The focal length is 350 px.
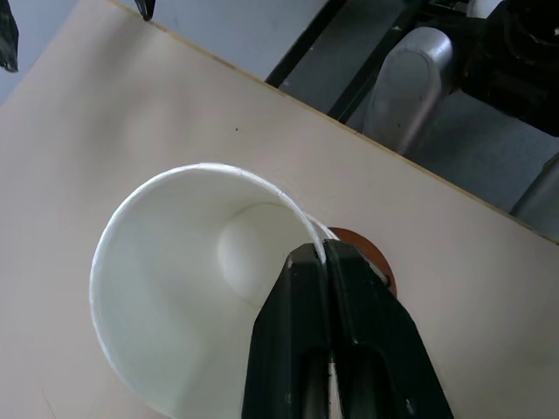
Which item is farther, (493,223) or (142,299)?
(493,223)

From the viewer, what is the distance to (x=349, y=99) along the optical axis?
92.3 cm

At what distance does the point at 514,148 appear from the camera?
86.8cm

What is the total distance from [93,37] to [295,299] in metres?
0.461

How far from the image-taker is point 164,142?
33.4 cm

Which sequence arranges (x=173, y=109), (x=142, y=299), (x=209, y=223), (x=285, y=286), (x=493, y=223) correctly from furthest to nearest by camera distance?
1. (x=173, y=109)
2. (x=493, y=223)
3. (x=209, y=223)
4. (x=142, y=299)
5. (x=285, y=286)

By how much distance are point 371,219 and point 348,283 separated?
0.652 feet

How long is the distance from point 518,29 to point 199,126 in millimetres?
366

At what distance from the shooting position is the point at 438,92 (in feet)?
1.541

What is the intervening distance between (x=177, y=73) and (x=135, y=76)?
2.17 inches

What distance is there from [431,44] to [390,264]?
0.353 metres

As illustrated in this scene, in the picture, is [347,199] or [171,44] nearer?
[347,199]

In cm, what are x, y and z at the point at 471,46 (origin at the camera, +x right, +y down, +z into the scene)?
(24.9, -21.4, 44.3)

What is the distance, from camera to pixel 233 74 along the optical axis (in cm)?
32.5

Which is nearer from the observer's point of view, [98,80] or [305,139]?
[305,139]

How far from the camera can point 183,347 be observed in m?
0.121

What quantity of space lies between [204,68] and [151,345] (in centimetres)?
29.4

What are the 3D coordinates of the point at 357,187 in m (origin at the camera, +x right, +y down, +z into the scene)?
(0.061, -0.018, 0.268)

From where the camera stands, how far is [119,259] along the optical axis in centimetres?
10.4

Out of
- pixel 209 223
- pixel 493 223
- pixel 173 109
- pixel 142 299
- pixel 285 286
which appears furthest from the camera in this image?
pixel 173 109

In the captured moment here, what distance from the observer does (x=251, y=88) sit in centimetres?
31.6

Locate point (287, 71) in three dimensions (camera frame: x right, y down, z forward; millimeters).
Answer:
(23, -396, 971)

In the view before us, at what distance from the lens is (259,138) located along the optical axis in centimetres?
30.2
